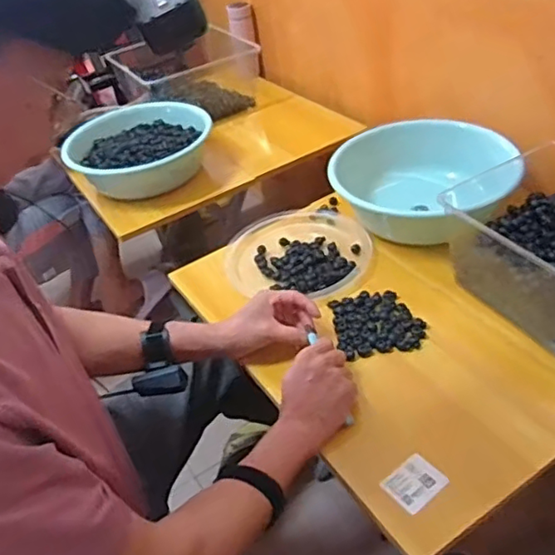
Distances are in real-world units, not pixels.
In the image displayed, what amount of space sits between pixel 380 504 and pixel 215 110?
1085 mm

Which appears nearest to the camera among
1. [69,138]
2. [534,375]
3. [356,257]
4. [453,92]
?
[534,375]

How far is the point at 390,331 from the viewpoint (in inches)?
31.96

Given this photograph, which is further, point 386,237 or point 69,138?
point 69,138

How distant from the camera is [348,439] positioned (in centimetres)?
69.6

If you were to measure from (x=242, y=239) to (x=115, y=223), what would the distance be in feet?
1.021

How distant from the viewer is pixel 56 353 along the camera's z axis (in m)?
0.557

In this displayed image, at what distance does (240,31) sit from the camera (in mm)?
1540

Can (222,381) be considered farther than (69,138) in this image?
No

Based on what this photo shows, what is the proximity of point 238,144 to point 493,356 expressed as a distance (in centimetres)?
81.8

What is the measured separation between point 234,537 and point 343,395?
21.6cm

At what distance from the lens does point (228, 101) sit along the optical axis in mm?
1466

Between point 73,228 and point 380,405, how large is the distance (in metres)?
1.022

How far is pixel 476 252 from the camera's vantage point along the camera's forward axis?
32.02 inches

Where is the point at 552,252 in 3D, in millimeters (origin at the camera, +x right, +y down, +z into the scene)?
(391, -35, 841)

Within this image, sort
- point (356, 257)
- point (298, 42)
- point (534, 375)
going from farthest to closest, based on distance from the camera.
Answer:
point (298, 42)
point (356, 257)
point (534, 375)

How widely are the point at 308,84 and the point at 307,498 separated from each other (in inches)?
37.68

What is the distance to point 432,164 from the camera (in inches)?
40.17

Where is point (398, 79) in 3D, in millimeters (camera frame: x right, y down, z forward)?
(239, -391, 1170)

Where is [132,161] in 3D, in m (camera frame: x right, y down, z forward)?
(-0.289, -0.231, 1.183)

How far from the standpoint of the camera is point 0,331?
0.468m

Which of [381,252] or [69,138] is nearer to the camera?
[381,252]

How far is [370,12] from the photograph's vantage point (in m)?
1.157
